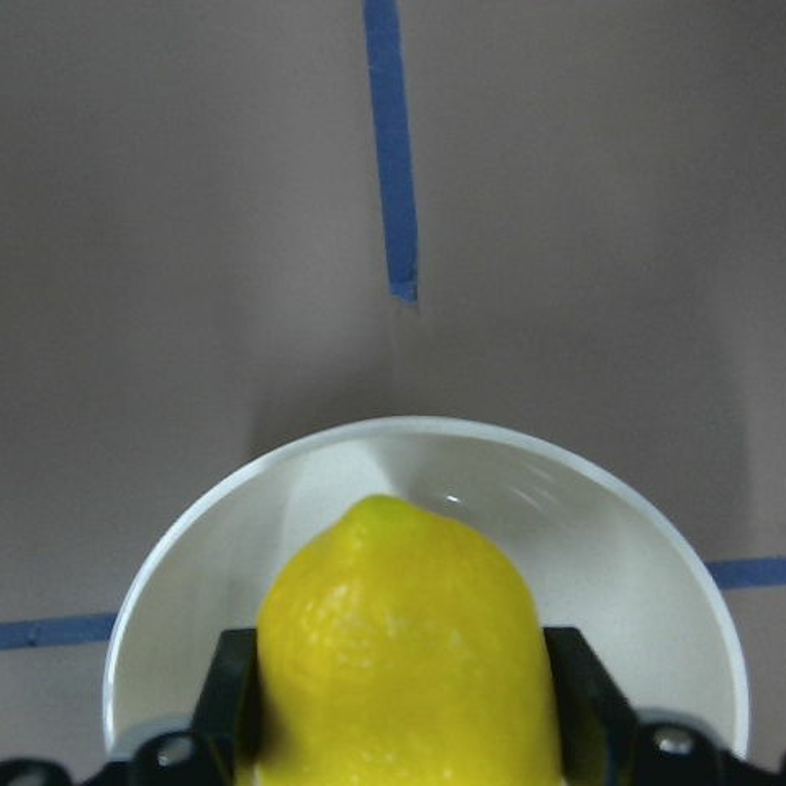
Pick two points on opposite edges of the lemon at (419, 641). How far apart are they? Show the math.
Physical size ≈ 5.2 cm
Edge pixels: (259, 641), (542, 641)
Size in the image = 542 − 259 = 283 px
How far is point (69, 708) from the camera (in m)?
0.268
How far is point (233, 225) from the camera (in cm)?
23.0
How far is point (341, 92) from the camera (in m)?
0.220
